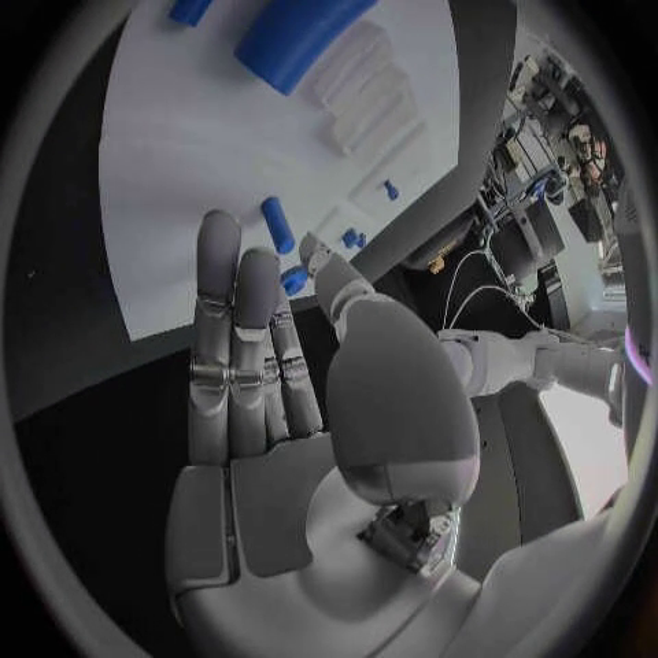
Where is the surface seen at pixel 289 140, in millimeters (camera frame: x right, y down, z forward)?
(-24, -107, 103)

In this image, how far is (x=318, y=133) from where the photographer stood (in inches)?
4.28

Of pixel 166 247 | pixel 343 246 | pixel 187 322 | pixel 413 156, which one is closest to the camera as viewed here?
pixel 166 247

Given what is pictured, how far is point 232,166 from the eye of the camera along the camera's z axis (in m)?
0.097

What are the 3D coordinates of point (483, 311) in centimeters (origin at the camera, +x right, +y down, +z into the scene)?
(240.6, -19.0, 215.2)

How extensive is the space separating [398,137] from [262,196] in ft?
0.460

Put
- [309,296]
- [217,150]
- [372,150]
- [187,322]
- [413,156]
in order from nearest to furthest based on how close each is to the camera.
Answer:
[217,150]
[372,150]
[413,156]
[187,322]
[309,296]

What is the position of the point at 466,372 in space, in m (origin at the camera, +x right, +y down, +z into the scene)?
(0.276, 0.069, 0.287)

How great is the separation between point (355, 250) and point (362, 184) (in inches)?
6.87

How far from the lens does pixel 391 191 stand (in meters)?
0.190

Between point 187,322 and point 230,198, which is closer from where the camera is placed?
point 230,198

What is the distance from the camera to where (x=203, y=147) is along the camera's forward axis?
75mm

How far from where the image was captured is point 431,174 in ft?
0.722

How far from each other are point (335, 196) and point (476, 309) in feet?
10.138

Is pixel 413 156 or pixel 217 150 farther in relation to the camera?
pixel 413 156

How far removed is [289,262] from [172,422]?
0.958ft

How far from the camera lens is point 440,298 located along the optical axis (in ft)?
8.888

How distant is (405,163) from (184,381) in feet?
1.420

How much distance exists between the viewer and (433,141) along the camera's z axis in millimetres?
155

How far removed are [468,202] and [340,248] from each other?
496mm

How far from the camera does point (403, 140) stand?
0.463 feet

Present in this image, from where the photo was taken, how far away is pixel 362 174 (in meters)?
0.169

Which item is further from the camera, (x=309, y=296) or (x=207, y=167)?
(x=309, y=296)
